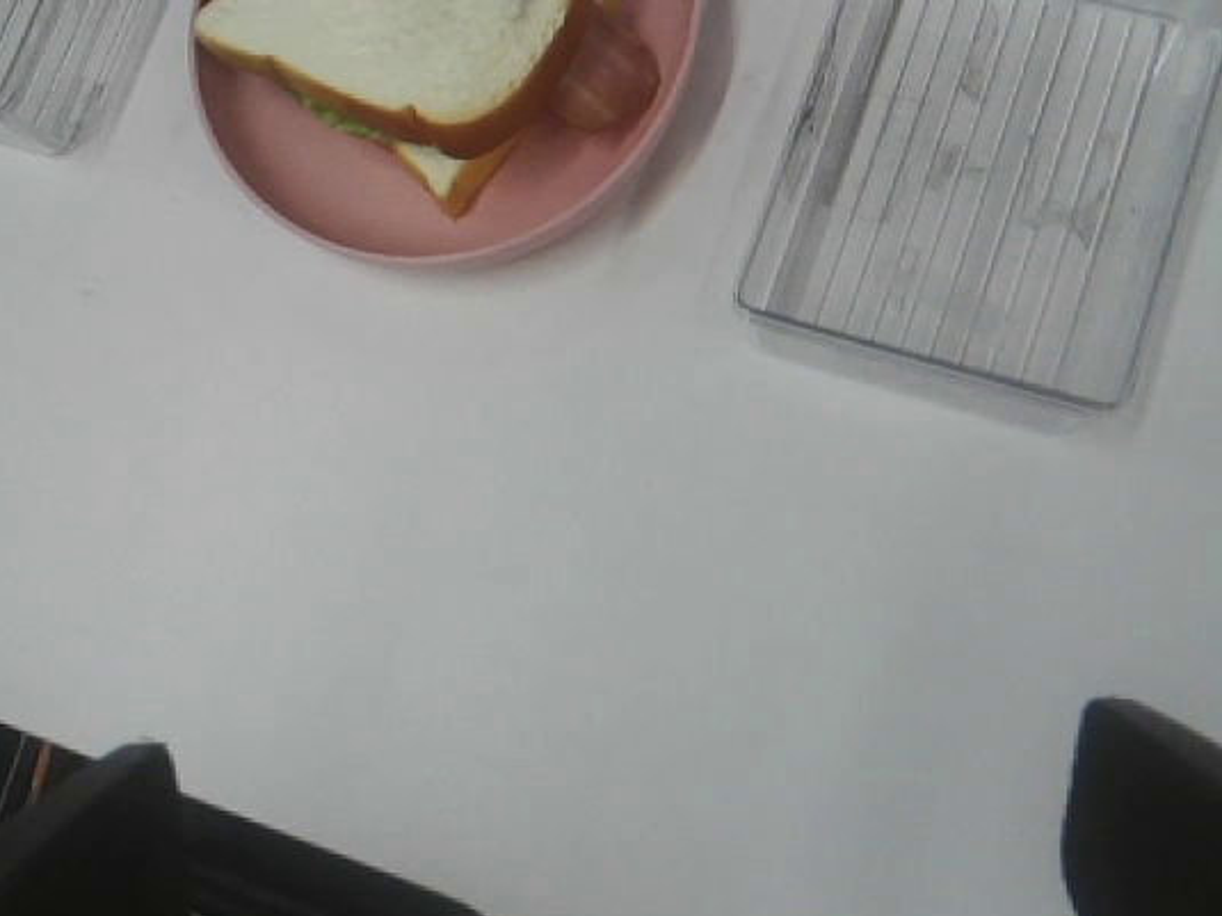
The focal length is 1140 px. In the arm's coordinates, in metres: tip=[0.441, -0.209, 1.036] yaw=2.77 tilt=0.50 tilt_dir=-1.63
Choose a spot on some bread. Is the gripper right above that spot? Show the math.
Bread: pixel (448, 74)
Going straight down, the gripper lands at: (714, 680)
Error right in the image ≈ -0.094 m
Error up in the image ≈ 0.217 m
Image right, in the arm's axes = (cos(yaw), sin(yaw)) = (cos(2.77), sin(2.77)) = (-0.932, 0.363)
Image up, in the arm's axes = (-sin(yaw), cos(yaw)) = (-0.363, -0.932)
Move = error right * image right + error up * image up = -0.094 * (-0.932, 0.363) + 0.217 * (-0.363, -0.932) = (0.009, -0.236) m
New position = tip + move = (0.441, -0.209) + (0.009, -0.236) = (0.450, -0.445) m
Length of the move = sqrt(0.009^2 + (-0.236)^2) = 0.236 m
Lined up (within 0.02 m)? 0.236 >= 0.02, so no
